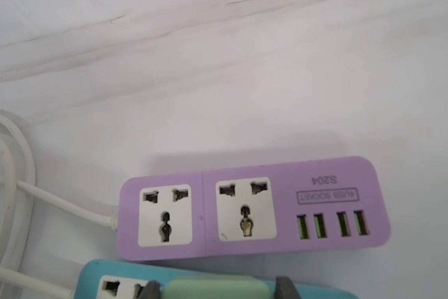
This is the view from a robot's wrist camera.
To slide the purple power strip located at (310, 205) until it touches the mint-green USB charger located at (224, 295), which way, left or right, must the purple power strip located at (310, 205) be pushed as seen in the image? Answer: left
If the mint-green USB charger located at (224, 295) is tapped gently on its right side as the camera sees it, so it shifts a bit, are the purple power strip located at (310, 205) and the mint-green USB charger located at (224, 295) closer together or further apart afterwards? Answer: further apart
Sorting objects by depth in ascending order, with depth measured from the camera, which comes first, the mint-green USB charger located at (224, 295) or the purple power strip located at (310, 205)? Answer: the mint-green USB charger
